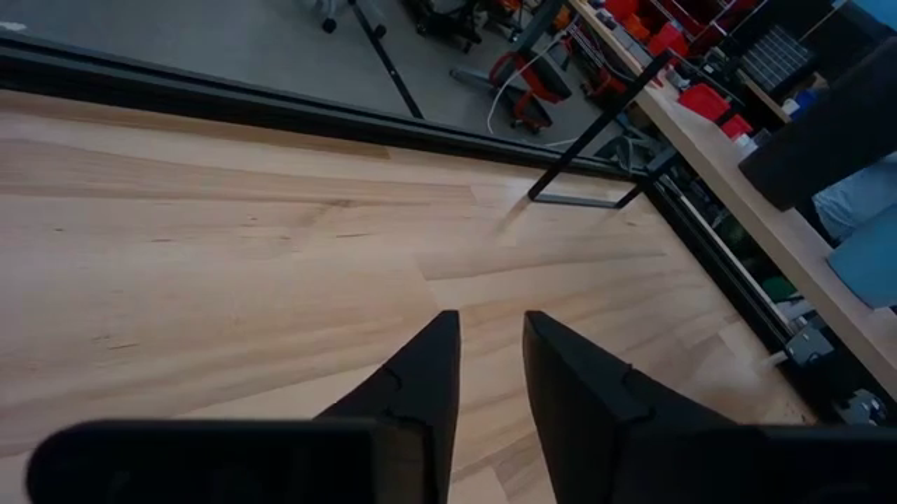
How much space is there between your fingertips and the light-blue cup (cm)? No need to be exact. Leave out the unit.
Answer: 40
